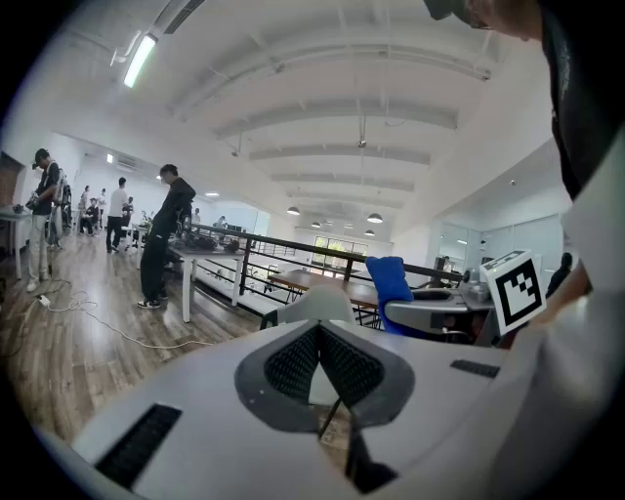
Which is the far one, pixel (444, 174) or the chair at (317, 303)? Use a full sentence.
Of pixel (444, 174) and the chair at (317, 303), the one with the larger depth is pixel (444, 174).

Which is farther from the spot the photo was taken from, pixel (306, 133) or pixel (192, 282)? Use a full sentence.
As for pixel (306, 133) and pixel (192, 282), the farther away is pixel (306, 133).

Which is farther away in this picture, pixel (329, 225) or pixel (410, 354)? Use a full sentence.
Between pixel (329, 225) and pixel (410, 354), the more distant from the lens is pixel (329, 225).

